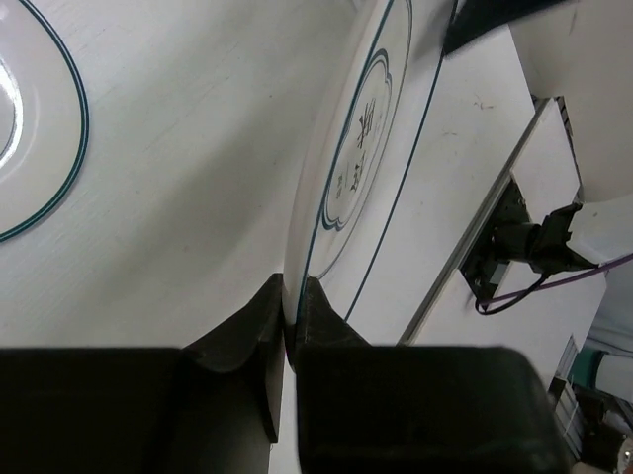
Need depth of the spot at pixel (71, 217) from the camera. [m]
roughly 0.278m
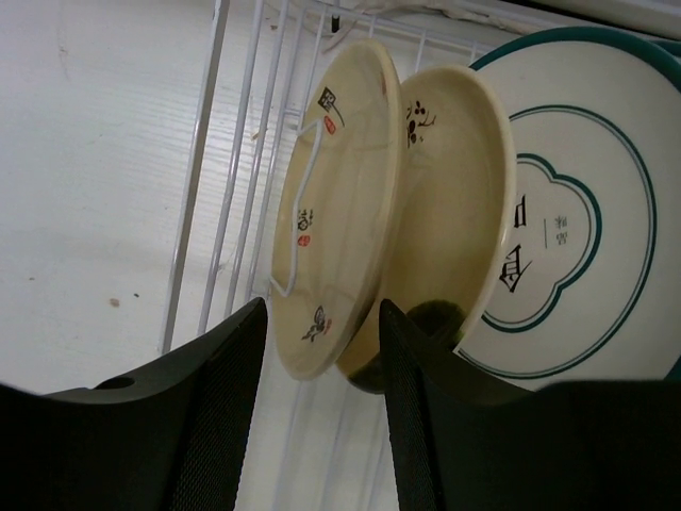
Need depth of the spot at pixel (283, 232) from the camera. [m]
roughly 0.248m
